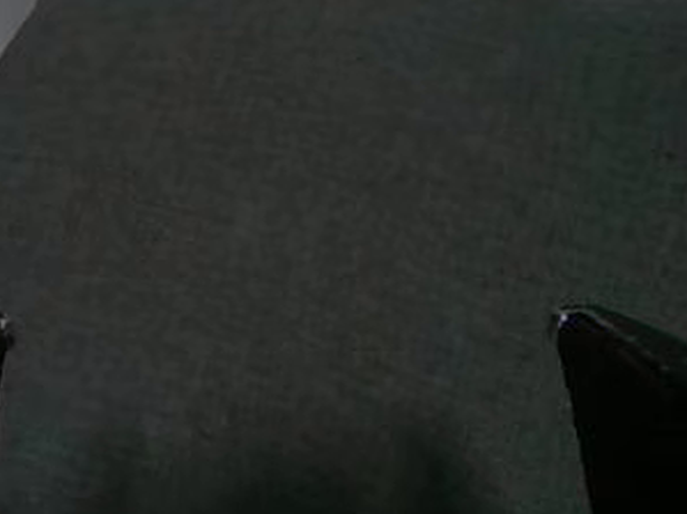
What's the straight distance from the surface at 440,457 over to the point @ 396,285?
Answer:
0.043 m
i need the depth for the point @ 396,285
Answer:
0.242 m
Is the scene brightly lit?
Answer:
No, the scene is very dark.
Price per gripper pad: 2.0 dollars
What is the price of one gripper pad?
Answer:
2.0 dollars
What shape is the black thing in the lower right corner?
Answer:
Tapered, with a narrow tip
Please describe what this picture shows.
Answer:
A very dim close view of a dark grey, slightly mottled surface, with a black pointed gripper finger at the lower right and a bit of another dark edge at the far left.
